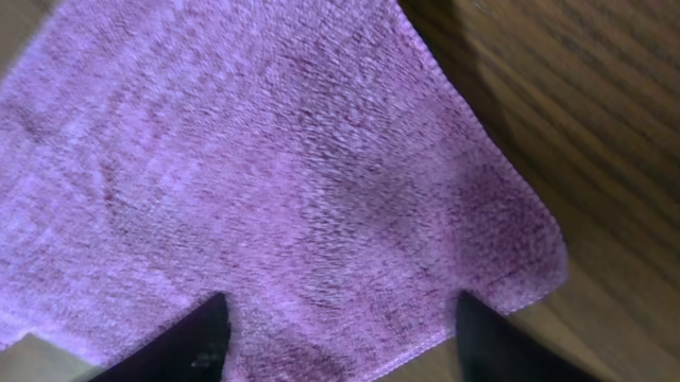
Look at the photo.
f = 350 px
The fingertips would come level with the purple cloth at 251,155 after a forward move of 6.1 cm.
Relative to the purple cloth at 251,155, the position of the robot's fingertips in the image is lower.
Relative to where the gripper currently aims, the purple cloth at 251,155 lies 3.5 cm to the left and 2.6 cm up.
